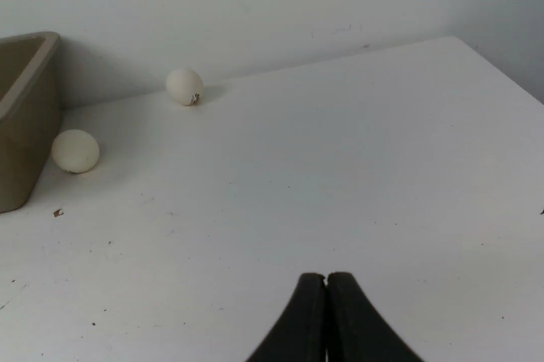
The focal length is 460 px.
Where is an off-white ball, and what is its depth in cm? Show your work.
Pixel: (74, 147)
Edges: (75, 129), (75, 172)
Size in pixels = 172 - 129 = 43 px
Real size ≈ 4.0 cm
Distance from the camera = focal length × real size / size in pixels = 460 × 4.0 / 43 = 42.8 cm
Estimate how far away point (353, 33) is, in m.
0.584
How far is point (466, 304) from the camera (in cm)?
27.9
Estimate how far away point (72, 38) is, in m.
0.518
